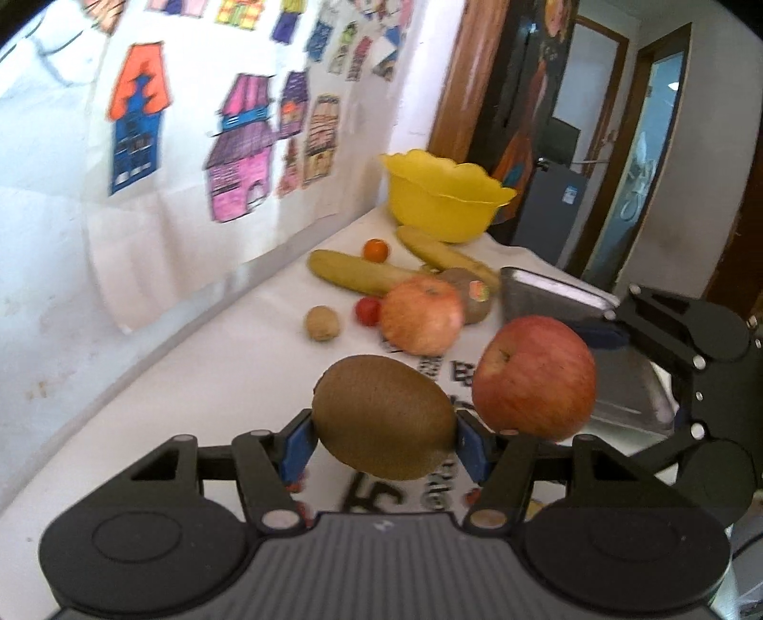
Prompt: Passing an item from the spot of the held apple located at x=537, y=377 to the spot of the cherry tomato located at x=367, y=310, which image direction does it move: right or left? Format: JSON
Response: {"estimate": "left"}

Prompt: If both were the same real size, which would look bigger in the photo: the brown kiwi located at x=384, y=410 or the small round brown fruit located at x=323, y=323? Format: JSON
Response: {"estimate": "the brown kiwi"}

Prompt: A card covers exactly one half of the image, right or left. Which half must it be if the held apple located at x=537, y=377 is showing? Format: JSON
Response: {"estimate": "left"}

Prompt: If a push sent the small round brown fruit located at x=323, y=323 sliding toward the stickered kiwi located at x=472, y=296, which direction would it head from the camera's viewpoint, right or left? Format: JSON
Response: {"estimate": "right"}

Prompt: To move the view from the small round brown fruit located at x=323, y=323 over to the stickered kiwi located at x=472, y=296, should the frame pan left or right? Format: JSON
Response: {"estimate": "right"}

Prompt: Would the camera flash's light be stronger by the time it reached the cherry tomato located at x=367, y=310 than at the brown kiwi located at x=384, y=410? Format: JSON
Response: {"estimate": "no"}

